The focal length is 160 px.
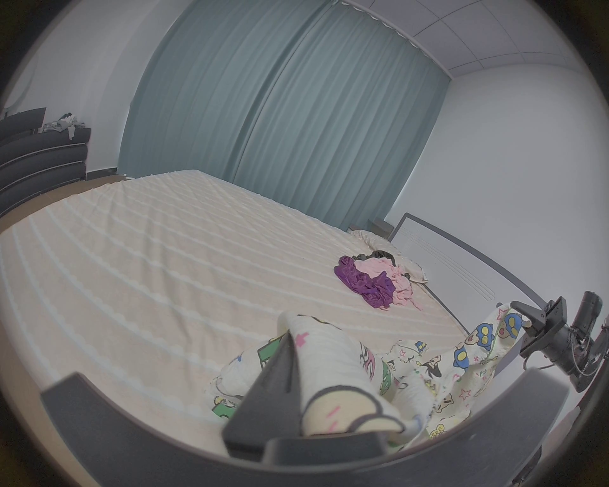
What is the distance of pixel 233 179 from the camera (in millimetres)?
1456

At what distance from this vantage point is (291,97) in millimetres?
1190

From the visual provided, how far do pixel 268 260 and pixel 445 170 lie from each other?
5.730 feet

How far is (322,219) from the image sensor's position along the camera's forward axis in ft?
5.682

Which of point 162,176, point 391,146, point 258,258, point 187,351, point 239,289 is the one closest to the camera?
point 187,351

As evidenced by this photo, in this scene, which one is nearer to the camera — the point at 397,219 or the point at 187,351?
the point at 187,351

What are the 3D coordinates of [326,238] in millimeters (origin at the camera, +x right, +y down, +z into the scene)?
(147, -29, 1030)

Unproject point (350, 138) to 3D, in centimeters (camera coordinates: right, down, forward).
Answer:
(45.9, -102.0, 140.4)

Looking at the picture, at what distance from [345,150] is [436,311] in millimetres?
1538

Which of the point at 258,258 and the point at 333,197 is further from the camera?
the point at 333,197

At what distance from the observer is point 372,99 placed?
4.065 feet

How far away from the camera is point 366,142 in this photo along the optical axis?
1.434 metres

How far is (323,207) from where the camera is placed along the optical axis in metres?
1.681

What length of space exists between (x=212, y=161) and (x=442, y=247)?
211.5 centimetres

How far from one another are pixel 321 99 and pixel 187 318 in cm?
180.6

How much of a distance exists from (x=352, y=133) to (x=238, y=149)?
1100 mm

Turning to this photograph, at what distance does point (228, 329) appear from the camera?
0.259 m

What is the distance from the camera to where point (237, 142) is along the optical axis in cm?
131.2

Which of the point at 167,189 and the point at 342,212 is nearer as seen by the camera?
the point at 167,189

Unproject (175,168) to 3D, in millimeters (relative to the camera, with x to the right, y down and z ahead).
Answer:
(-1295, -759, 1314)

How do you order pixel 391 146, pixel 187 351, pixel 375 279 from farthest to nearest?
pixel 391 146 → pixel 375 279 → pixel 187 351

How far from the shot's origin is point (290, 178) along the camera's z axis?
1.519 meters

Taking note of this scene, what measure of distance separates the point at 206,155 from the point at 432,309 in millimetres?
2163
